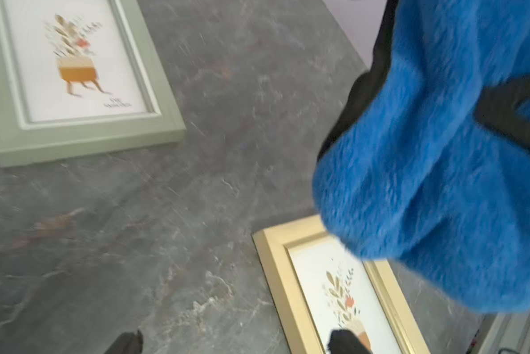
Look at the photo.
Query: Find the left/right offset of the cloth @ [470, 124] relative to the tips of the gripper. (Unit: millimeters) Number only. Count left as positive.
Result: -106
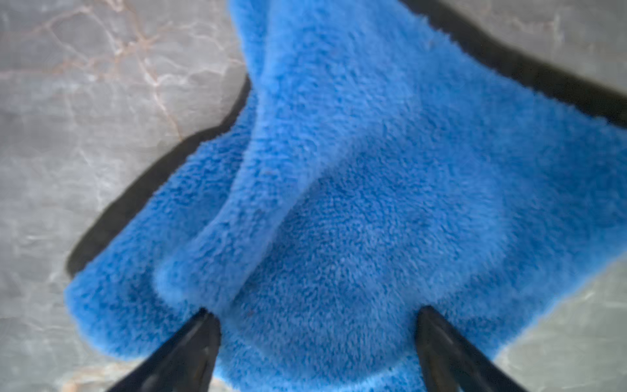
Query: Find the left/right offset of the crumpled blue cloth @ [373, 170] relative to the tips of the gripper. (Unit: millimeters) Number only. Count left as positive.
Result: -18
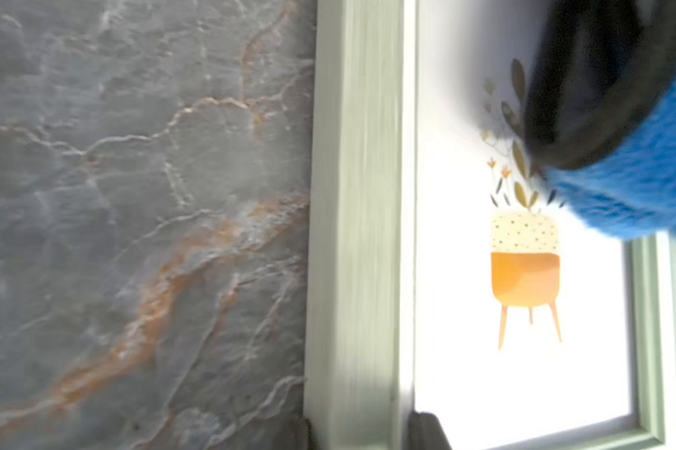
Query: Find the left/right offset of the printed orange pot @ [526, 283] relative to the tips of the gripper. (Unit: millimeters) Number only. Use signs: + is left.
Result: -60
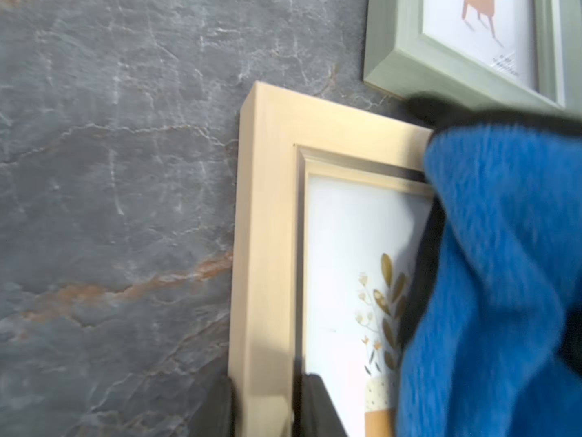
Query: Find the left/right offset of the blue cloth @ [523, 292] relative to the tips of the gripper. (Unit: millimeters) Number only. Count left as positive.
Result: -84
